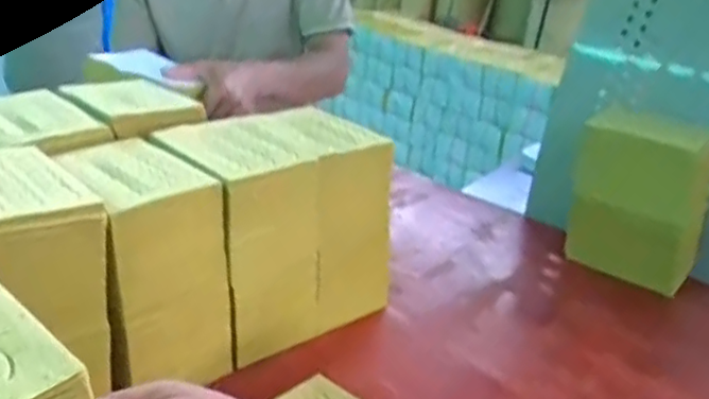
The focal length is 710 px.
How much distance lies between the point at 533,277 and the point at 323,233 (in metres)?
0.375

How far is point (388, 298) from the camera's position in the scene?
900mm

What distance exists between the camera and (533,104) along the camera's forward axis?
2.239 meters

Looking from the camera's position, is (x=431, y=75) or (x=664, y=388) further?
(x=431, y=75)

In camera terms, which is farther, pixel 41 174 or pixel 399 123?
pixel 399 123

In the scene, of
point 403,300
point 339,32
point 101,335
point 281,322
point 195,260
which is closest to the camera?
point 101,335

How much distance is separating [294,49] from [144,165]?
607mm

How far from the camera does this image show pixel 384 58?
2.699 meters

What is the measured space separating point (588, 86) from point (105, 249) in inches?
29.02

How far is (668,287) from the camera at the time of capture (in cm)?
98.5

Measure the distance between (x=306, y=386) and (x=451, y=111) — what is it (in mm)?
1970

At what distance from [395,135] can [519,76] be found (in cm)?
62.7

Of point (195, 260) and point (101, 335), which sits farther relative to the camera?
point (195, 260)

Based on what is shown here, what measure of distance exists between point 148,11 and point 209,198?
0.720 meters

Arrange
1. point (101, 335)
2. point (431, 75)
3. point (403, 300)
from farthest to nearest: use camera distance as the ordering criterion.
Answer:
1. point (431, 75)
2. point (403, 300)
3. point (101, 335)

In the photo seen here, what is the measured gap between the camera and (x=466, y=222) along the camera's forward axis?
1.134 metres

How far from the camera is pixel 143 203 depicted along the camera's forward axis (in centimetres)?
63.0

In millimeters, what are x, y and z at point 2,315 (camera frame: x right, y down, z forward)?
(-118, 39, 238)

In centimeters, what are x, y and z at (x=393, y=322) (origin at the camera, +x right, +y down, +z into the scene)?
(4.8, 15.1, 87.1)

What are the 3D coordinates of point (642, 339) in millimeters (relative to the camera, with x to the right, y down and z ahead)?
(376, 182, 922)

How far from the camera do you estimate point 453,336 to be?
0.839m

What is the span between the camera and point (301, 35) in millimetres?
1236

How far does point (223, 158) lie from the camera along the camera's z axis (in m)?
0.733
